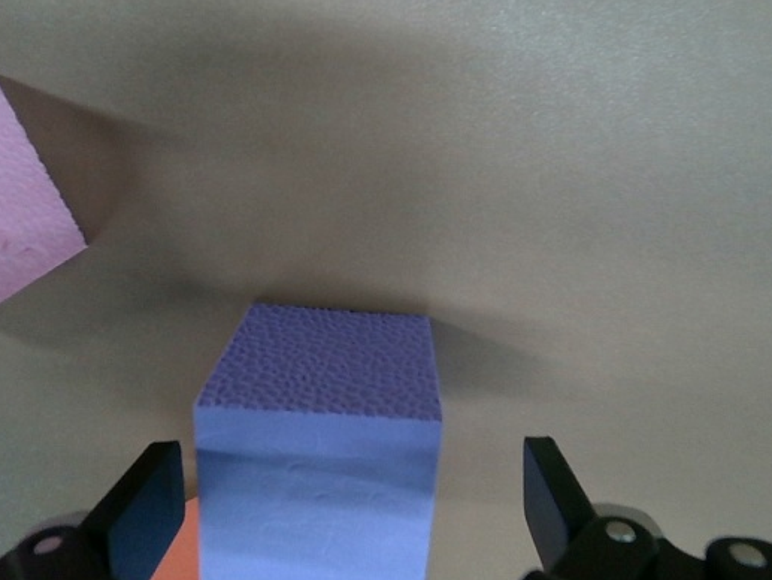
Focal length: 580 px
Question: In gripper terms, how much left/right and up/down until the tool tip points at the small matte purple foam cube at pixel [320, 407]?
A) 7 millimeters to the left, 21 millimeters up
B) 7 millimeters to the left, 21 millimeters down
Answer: A

